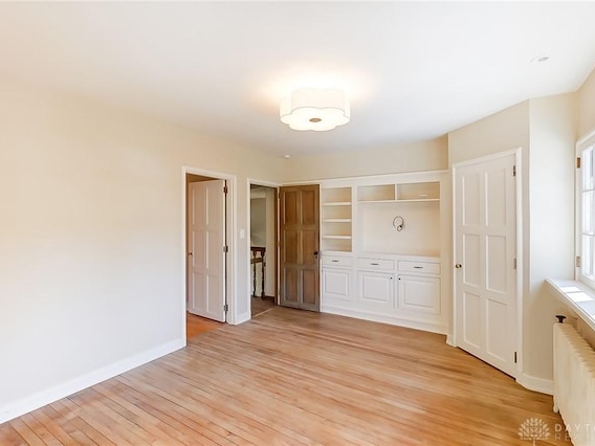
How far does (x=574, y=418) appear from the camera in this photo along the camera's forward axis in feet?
5.98

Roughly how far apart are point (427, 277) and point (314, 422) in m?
2.62

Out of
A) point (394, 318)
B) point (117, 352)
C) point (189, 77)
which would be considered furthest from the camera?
point (394, 318)

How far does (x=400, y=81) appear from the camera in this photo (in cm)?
236

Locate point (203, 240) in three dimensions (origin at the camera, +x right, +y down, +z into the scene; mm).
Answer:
(-1373, 254, 4646)

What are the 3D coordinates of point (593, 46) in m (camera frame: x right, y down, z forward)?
(1.78, -1.06, 1.89)

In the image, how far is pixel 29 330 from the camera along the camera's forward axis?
8.01ft

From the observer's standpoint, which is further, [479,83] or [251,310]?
[251,310]

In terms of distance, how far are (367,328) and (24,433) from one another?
3530 millimetres

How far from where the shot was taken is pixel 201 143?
3866 millimetres

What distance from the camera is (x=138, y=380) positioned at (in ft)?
9.53

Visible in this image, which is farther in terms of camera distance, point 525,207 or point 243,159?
point 243,159

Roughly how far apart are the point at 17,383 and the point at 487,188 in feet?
14.1

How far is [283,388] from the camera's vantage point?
2.73 metres

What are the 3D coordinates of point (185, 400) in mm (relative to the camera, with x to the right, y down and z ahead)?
(-900, 1434, 2561)

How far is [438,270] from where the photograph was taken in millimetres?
4128

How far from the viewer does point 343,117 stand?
2433 mm

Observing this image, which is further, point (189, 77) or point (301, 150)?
point (301, 150)

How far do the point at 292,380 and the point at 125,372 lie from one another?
5.35ft

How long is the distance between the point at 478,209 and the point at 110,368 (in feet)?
12.8

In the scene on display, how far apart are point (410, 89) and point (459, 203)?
1541mm

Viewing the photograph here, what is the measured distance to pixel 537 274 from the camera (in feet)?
8.73

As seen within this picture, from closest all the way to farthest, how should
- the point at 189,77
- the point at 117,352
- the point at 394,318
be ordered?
1. the point at 189,77
2. the point at 117,352
3. the point at 394,318
